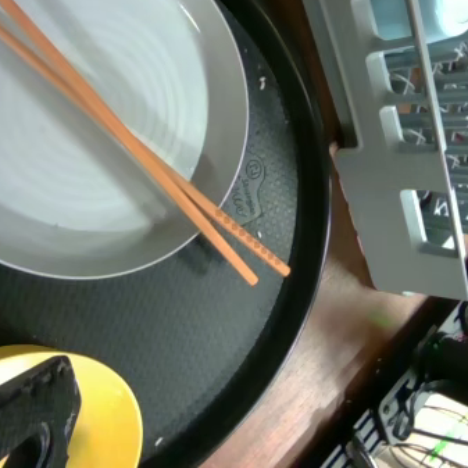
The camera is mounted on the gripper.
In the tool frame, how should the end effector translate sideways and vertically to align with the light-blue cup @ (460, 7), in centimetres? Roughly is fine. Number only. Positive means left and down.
[-11, -7]
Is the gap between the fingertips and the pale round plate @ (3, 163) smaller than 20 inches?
Yes.
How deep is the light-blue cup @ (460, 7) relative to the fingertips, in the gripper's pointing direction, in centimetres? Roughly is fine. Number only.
26
